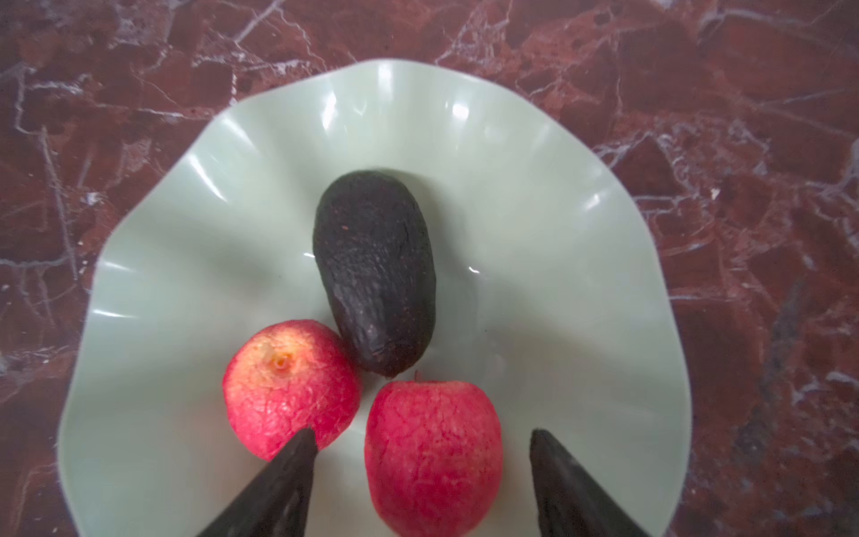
> gripper axis vs the dark pebbly avocado at pixel [374, 270]: inside 1.4cm?
a: Yes
b: No
b
> Question for the scene: gripper goes 5cm ahead in its facing direction — is the pale green scalloped fruit bowl at pixel [186, 195] still beyond it?
a: No
b: Yes
b
> Sighting down the gripper, is the pale green scalloped fruit bowl at pixel [186, 195] within 5cm of that line?
a: Yes
b: No
b
> Still short of the dark pebbly avocado at pixel [374, 270] after the jaws advance 2cm straight ahead?
a: Yes
b: No
a
